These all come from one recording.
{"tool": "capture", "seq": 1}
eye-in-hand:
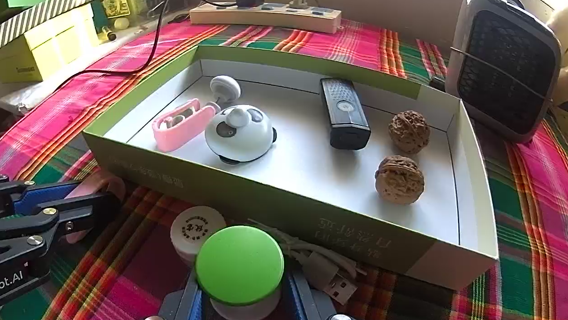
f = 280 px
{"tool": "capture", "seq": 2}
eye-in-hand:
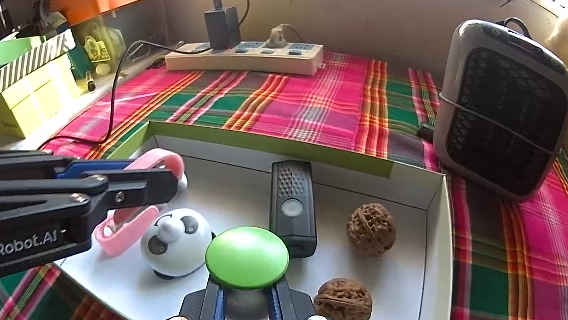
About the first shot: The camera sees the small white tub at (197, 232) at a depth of 12.5 cm.
